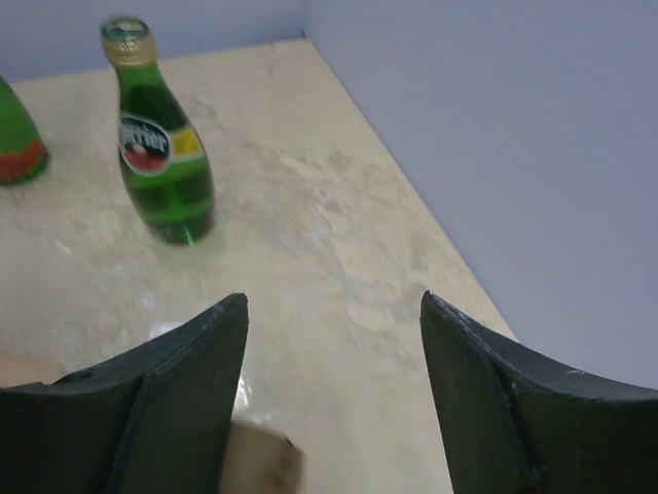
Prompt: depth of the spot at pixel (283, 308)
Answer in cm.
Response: roughly 35.0 cm

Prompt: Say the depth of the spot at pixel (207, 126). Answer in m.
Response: roughly 0.442 m

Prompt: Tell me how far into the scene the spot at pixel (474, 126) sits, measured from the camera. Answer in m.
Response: roughly 0.347 m

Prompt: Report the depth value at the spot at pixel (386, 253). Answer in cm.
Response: roughly 39.2 cm

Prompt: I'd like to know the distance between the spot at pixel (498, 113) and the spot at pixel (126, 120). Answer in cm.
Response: roughly 27.3 cm

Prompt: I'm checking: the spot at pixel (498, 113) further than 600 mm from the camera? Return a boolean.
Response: false

